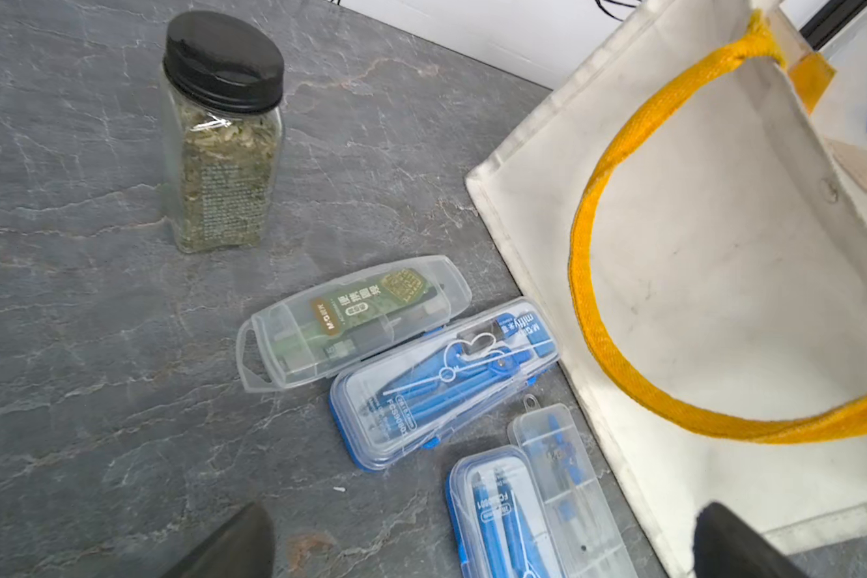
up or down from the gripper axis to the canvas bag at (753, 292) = down
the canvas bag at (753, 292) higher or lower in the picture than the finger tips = higher
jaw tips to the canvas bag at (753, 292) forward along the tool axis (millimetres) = 167
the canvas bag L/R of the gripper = right
